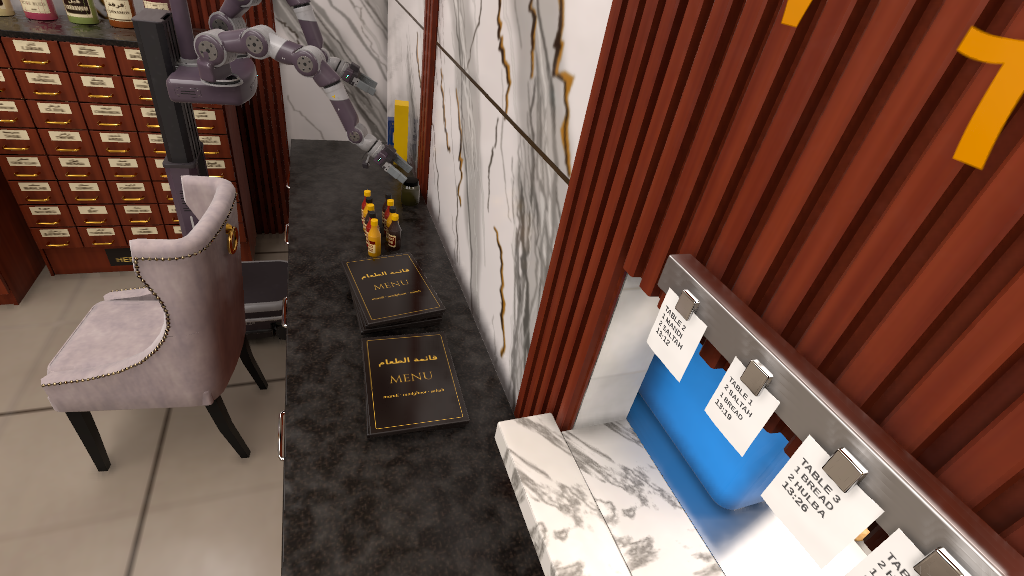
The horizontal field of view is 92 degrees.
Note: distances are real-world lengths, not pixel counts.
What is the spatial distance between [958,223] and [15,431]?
9.029ft

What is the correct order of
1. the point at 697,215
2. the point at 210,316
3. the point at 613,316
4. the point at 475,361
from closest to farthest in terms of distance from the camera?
the point at 697,215 → the point at 613,316 → the point at 475,361 → the point at 210,316

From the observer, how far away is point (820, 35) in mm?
416

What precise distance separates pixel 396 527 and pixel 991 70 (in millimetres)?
998

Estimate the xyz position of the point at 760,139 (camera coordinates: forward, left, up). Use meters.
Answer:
(0.497, -0.251, 0.150)

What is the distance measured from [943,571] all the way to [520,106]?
3.247ft

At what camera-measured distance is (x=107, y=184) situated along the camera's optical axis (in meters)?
2.423

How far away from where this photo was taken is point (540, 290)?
1048 millimetres

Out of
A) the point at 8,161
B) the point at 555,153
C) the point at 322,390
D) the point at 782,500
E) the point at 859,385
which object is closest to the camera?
the point at 859,385

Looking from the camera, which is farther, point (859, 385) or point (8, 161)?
point (8, 161)

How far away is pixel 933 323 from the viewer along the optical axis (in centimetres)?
35.7

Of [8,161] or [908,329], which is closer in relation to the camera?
[908,329]

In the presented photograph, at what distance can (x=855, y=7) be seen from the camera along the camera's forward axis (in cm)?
39.2

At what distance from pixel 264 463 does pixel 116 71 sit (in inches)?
71.75

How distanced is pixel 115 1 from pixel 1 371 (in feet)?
5.484

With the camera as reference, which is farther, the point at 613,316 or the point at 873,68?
the point at 613,316

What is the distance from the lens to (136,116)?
7.486ft

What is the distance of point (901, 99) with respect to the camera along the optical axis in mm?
362

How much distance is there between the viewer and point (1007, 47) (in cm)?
30.3

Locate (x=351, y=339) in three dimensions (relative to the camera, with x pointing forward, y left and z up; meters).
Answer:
(1.309, 0.427, -0.137)

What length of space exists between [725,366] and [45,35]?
9.261 ft

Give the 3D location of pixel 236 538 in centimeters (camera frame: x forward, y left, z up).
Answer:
(169.4, 94.8, -86.2)

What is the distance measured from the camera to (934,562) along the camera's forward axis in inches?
12.91
